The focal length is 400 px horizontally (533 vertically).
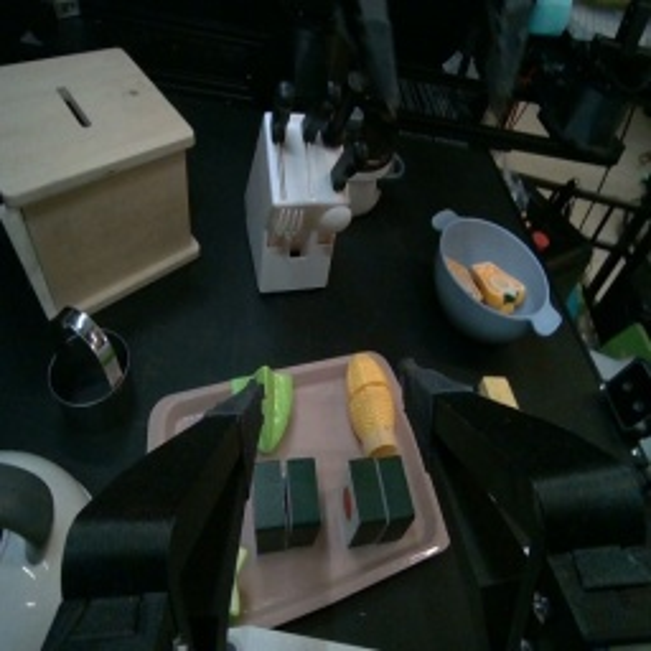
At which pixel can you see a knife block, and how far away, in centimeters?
(306, 217), 35.8 centimeters

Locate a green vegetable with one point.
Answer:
(268, 410)

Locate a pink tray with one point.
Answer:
[191, 415]

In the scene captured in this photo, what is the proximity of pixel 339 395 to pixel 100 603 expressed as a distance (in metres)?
0.291

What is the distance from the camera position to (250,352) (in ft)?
1.192

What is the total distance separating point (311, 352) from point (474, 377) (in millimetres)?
163

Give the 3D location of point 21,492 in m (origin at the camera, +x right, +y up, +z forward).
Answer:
(-0.143, -0.058, 0.185)

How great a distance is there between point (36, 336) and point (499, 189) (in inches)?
23.34

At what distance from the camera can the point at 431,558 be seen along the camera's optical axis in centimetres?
29.7

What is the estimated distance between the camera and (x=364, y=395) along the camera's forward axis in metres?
0.322

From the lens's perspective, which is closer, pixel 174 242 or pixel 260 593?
pixel 260 593

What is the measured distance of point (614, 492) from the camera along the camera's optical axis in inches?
2.85

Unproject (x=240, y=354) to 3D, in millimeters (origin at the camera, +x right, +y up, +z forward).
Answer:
(-78, -18, 361)

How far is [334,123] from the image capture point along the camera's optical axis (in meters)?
0.345

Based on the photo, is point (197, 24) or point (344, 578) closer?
point (344, 578)

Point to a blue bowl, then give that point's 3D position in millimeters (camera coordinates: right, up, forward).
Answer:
[489,278], at (177, 41, 433)

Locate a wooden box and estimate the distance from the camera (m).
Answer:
[90, 166], 0.305 m

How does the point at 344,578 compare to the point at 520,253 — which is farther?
the point at 520,253

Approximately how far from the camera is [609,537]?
0.235 feet

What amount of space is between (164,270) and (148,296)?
26 millimetres

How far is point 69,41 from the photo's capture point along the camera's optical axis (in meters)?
0.611

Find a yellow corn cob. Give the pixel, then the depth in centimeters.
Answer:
(375,405), 31.7 centimeters

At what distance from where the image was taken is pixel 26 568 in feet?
0.645
